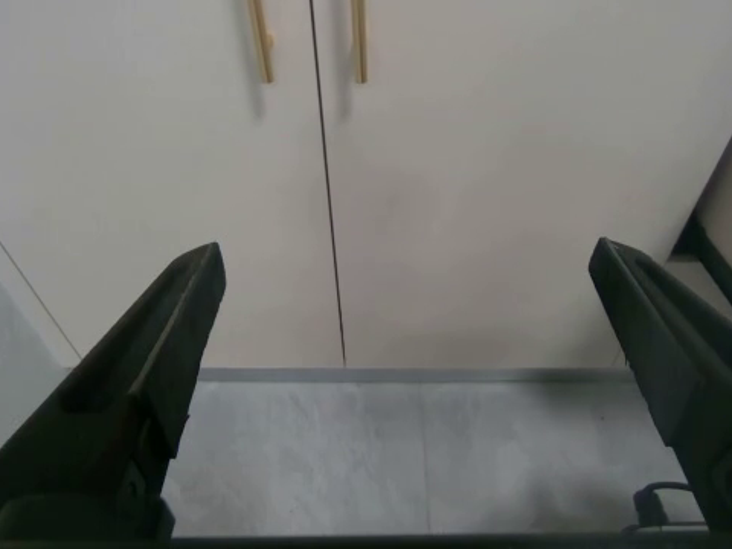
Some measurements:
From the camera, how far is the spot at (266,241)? I'd say 58.9 centimeters.
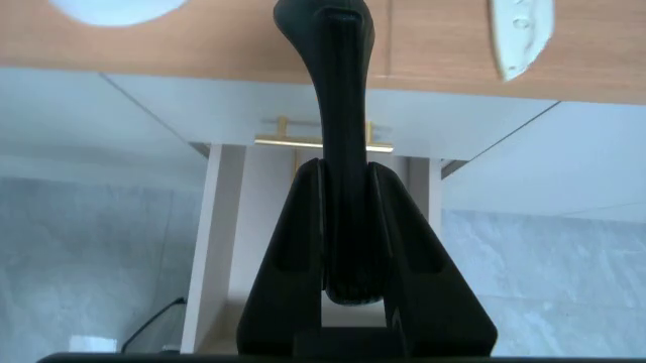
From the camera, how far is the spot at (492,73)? I'd say 25.9 centimeters.
